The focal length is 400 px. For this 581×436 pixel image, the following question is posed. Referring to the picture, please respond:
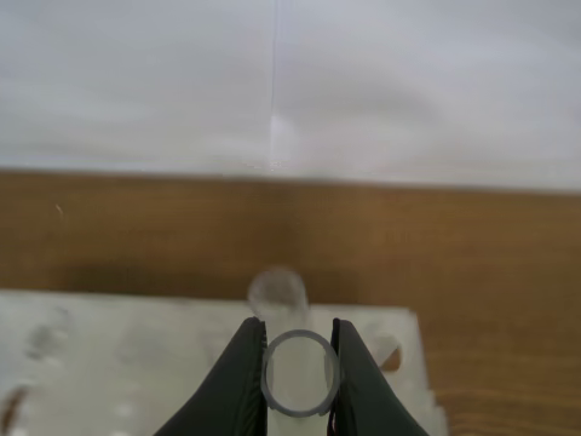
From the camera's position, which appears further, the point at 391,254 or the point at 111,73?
the point at 391,254

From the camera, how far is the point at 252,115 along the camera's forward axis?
10.49 inches

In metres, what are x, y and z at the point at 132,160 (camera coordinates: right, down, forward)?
(-0.118, -0.043, 0.299)

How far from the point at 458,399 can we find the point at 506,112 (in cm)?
18.7

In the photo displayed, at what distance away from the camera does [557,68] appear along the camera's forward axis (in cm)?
23.8

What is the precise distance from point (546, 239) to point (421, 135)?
5.04 inches

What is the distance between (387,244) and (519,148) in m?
0.123

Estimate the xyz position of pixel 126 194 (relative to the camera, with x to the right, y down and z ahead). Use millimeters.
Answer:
(-121, -17, 295)

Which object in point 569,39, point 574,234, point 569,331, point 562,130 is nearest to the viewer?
point 569,39

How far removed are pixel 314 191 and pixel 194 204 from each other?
91 mm

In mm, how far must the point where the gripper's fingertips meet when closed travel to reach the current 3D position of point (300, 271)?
167

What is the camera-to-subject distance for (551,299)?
0.872ft

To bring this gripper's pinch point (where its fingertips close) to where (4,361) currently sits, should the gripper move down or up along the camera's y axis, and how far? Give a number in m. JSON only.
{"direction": "down", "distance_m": 0.048}

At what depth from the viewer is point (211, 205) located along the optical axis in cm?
29.3

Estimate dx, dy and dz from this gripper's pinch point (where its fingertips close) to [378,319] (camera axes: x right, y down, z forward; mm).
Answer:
(53, 32, 147)

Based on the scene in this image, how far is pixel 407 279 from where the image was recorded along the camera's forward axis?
10.57 inches

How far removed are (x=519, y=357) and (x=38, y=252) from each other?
1.036ft

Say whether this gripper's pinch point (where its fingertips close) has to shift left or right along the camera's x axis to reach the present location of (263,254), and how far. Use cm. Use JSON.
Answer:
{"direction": "left", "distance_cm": 2.1}

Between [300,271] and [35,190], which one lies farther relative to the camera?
[35,190]

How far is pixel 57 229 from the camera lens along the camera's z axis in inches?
10.81

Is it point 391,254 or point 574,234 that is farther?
point 574,234

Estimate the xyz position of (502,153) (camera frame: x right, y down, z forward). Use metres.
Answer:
(0.160, -0.049, 0.294)

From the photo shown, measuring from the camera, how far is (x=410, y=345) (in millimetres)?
238

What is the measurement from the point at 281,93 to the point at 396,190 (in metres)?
0.124

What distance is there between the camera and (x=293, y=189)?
0.308 metres

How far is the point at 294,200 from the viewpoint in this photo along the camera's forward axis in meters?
0.302

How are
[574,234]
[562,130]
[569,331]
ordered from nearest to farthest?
[569,331]
[562,130]
[574,234]
